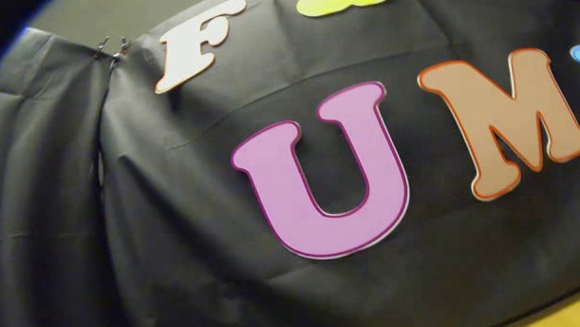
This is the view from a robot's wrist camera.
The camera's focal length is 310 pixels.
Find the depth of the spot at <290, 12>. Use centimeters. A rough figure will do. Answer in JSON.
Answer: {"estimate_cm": 73}
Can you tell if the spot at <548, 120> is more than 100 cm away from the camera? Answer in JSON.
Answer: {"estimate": false}
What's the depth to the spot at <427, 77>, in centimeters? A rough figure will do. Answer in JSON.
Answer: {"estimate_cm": 52}
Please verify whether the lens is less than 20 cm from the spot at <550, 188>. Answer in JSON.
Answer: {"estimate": false}
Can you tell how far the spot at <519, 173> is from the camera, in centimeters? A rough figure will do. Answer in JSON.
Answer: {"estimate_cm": 42}
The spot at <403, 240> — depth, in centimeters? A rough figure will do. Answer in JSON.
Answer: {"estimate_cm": 47}
